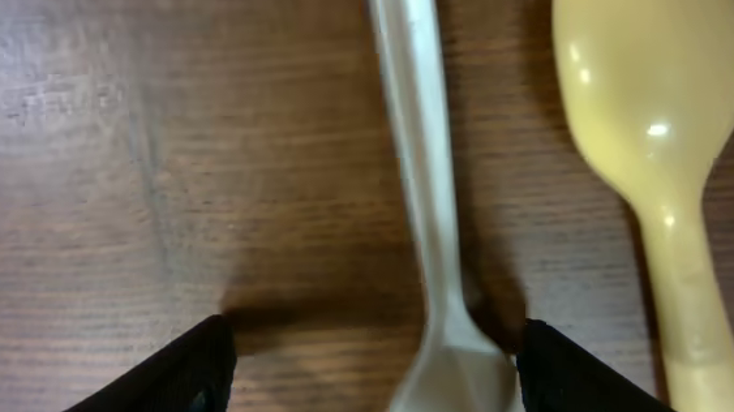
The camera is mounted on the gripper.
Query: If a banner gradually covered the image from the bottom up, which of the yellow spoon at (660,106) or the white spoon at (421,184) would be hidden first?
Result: the white spoon
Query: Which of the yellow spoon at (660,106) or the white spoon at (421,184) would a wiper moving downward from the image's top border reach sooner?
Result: the yellow spoon
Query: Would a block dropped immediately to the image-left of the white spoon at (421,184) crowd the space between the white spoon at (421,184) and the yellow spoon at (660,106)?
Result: no
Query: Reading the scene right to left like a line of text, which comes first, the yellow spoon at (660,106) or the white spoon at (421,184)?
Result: the yellow spoon
